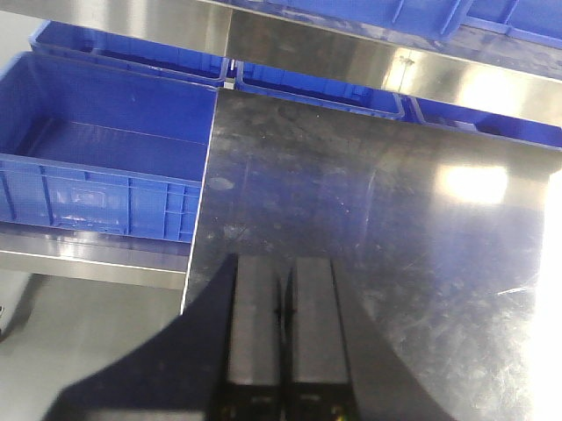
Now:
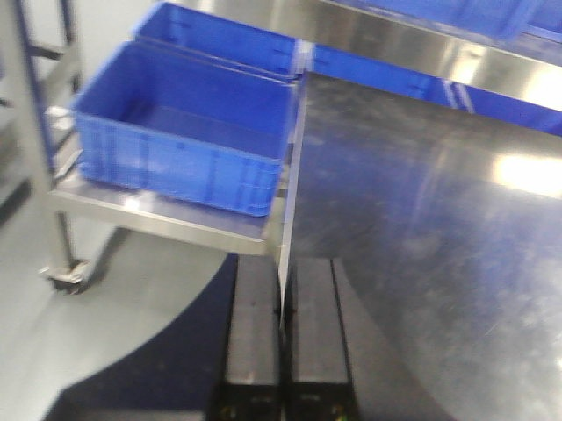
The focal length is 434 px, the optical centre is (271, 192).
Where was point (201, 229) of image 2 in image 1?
[125, 267]
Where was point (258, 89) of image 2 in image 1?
[182, 97]
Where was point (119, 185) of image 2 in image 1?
[21, 223]
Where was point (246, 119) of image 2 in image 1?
[172, 130]
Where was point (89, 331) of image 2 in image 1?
[12, 387]
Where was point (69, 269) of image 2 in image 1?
out of view
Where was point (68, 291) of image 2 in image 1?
out of view
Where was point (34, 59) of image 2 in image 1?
out of view
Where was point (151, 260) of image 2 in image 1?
[81, 293]
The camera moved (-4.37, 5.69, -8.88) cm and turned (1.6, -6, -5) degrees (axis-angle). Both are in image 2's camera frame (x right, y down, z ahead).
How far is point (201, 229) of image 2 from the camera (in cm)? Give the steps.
In image 1: (125, 267)
Lens distortion: small
Without the rotation = (125, 267) rotated by (-1.6, 6, 5) degrees = (167, 266)
Shift in y = 266 - 229 = 37 px
Pixels from centre = 266 - 192 = 74 px
Depth = (focal length * move down - pixels from centre * move ahead) / shift = (434 * 5.69 - 74 * (-8.88)) / 37 = (2469.46 - (-657.12)) / 37 = 3126.58 / 37 = 84.5 cm
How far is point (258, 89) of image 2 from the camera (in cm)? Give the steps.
In image 1: (182, 97)
Lens distortion: small
Without the rotation = (182, 97) rotated by (-1.6, 6, 5) degrees = (237, 106)
Shift in x = 237 - 258 = -21 px
Pixels from centre = 237 - 271 = -34 px
Depth = (focal length * move right - pixels from centre * move ahead) / shift = (434 * (-4.37) - (-34) * (-8.88)) / (-21) = (-1896.58 - 301.92) / (-21) = -2198.5 / (-21) = 104.7 cm
